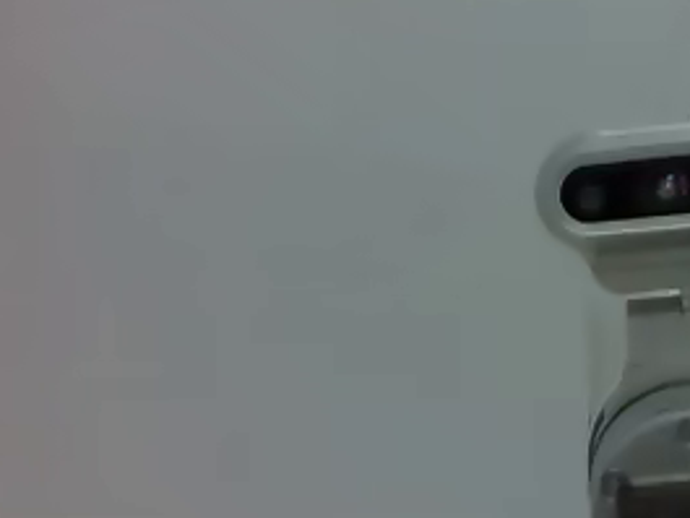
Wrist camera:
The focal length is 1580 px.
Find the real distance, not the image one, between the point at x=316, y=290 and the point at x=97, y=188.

roughly 13.2 cm

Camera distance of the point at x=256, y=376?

roughly 87.0 cm

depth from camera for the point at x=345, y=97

roughly 85.1 cm

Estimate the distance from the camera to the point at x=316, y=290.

roughly 86.1 cm

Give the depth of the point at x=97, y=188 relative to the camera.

roughly 88.1 cm

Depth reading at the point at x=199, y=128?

roughly 86.8 cm

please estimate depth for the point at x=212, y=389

roughly 87.5 cm

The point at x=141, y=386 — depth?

roughly 88.2 cm

